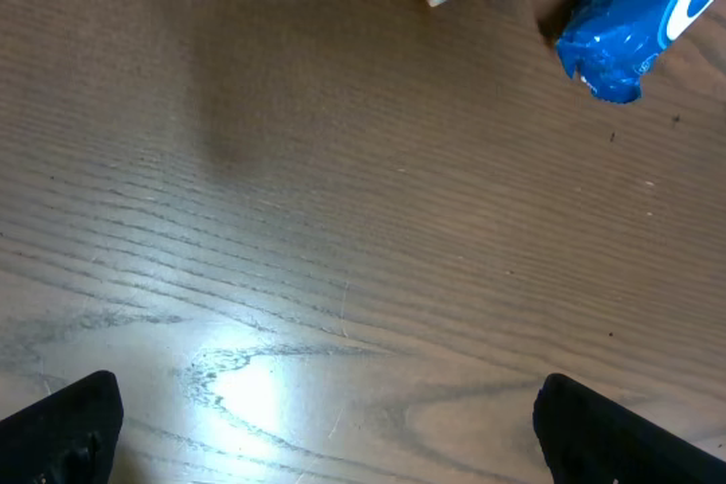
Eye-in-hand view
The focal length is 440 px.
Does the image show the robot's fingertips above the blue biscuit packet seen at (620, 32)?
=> no
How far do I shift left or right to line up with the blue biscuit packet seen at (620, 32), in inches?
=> 4.9 inches right
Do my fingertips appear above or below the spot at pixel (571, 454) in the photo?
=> above
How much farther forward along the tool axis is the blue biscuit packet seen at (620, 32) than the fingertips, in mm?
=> 134 millimeters
